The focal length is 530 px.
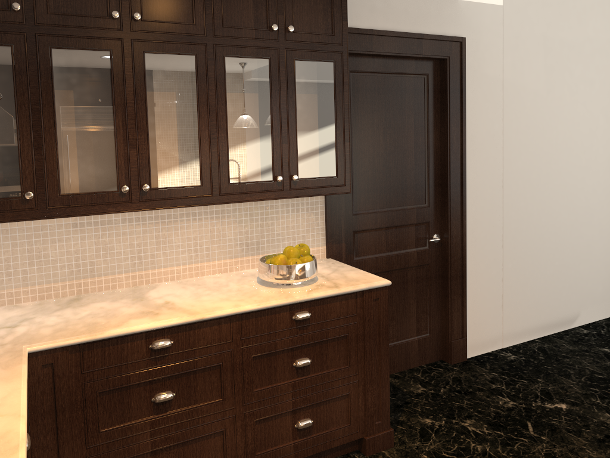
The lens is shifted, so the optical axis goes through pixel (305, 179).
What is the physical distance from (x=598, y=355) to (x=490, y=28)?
2.53 m

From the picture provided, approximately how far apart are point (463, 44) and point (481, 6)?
351 millimetres

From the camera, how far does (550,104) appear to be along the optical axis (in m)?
4.16

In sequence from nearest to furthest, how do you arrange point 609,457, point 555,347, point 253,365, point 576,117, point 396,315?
point 253,365
point 609,457
point 396,315
point 555,347
point 576,117

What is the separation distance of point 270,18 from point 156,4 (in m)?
0.57

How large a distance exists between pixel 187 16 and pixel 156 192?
2.79 ft

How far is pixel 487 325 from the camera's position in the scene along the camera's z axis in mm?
3977

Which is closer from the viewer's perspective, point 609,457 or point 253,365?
point 253,365

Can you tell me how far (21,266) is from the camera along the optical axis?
2.50 meters

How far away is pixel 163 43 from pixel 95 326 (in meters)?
1.29

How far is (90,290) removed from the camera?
8.69 feet

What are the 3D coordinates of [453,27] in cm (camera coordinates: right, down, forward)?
(103, -106, 366)

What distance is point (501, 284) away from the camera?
402 centimetres

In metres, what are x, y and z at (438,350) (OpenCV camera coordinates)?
(0.98, 1.26, 3.87)

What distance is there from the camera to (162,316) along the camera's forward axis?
227 cm

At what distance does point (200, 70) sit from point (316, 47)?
0.66 metres

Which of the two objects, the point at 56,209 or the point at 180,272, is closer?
the point at 56,209

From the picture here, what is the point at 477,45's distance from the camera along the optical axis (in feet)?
12.4

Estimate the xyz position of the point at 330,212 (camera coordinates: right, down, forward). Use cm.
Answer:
(16, 21, 325)

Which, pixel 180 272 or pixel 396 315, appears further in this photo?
pixel 396 315

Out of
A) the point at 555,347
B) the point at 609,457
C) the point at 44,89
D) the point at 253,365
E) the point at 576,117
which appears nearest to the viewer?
the point at 44,89

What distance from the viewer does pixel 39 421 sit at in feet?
6.61

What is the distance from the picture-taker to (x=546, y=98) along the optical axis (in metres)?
4.14
